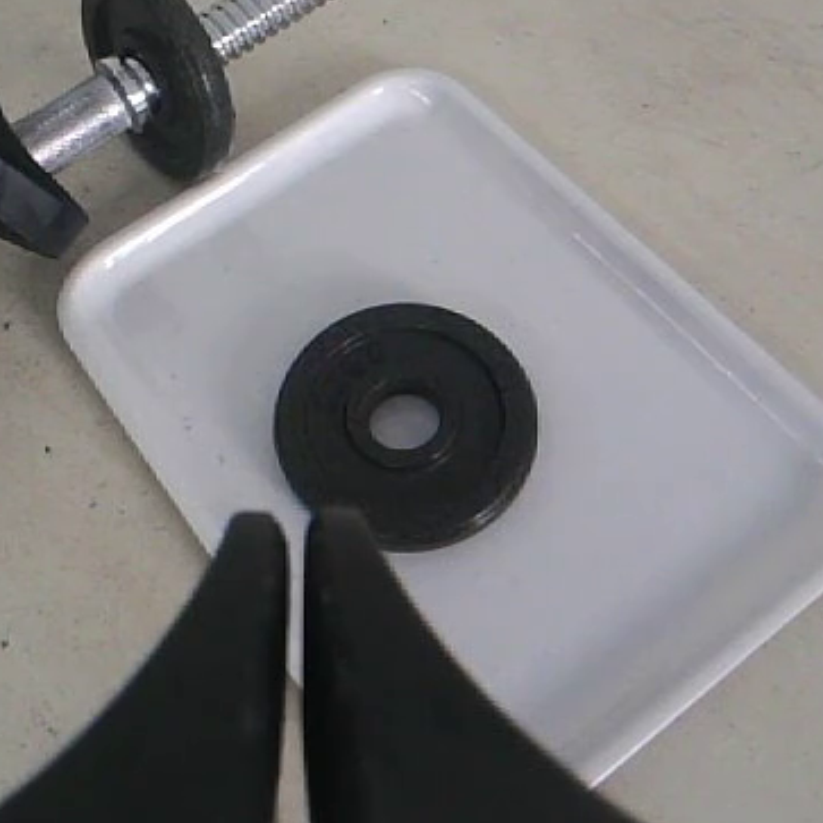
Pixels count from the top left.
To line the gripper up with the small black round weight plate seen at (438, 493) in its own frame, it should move 1.8 in to the right and 4.8 in down.
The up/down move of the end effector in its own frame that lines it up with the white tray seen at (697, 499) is 4.9 in down.
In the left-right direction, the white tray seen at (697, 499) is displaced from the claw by 5.3 in to the right.
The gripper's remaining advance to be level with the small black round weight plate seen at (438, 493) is 8.8 in.
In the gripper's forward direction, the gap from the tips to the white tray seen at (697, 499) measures 8.8 in.
